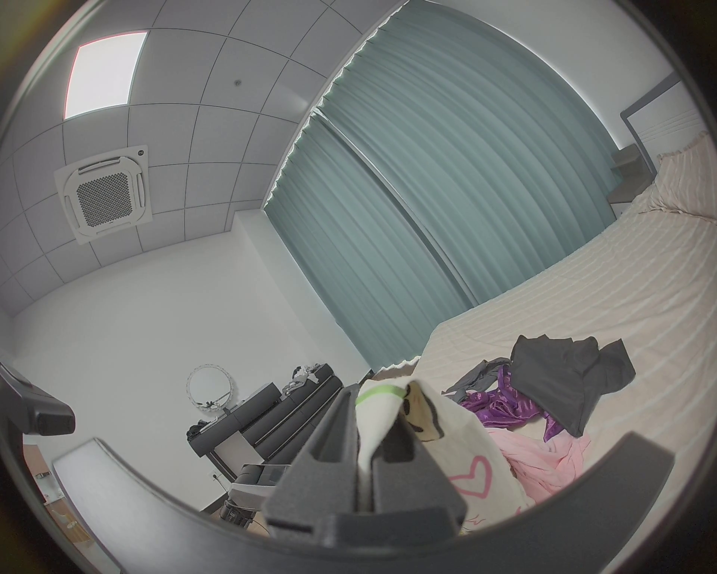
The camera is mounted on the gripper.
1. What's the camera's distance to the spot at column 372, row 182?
About 162.3 cm
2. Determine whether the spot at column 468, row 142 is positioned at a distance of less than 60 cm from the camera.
No
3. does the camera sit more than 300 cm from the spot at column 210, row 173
No
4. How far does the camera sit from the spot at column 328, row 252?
About 221.0 cm
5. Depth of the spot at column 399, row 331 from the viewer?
About 202.9 cm
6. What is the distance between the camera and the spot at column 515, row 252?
About 117.5 cm
